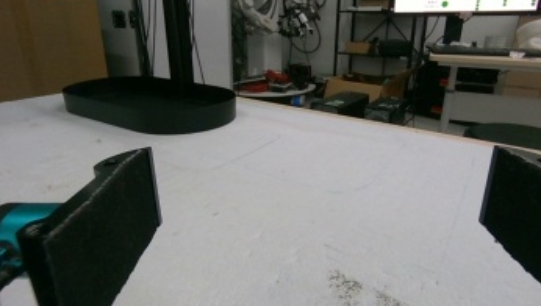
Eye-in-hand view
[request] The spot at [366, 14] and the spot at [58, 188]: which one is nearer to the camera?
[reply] the spot at [58, 188]
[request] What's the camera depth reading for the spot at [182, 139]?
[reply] 40.0 cm
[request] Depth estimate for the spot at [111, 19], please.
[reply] 220.2 cm
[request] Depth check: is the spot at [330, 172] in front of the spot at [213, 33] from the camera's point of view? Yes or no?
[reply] yes
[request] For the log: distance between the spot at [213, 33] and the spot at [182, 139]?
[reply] 226.6 cm
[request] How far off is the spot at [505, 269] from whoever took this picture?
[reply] 19.2 cm
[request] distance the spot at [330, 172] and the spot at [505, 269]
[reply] 15.4 cm
